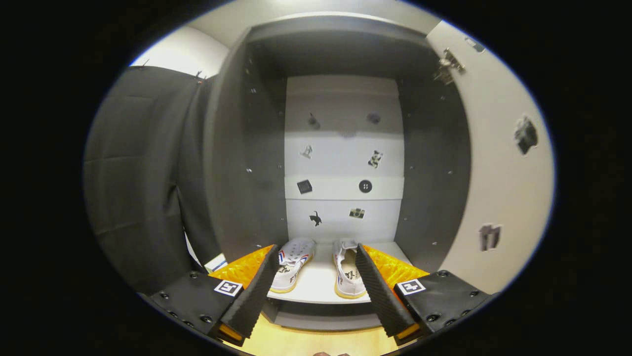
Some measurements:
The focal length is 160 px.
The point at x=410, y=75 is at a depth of twenty-nine centimetres.
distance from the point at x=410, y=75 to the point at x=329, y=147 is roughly thirty-five centimetres
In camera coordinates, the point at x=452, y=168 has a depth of twenty-two centimetres.
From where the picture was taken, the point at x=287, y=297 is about twenty-four centimetres away.
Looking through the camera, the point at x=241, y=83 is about twenty centimetres away.
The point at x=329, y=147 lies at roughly forty-four centimetres from the camera.
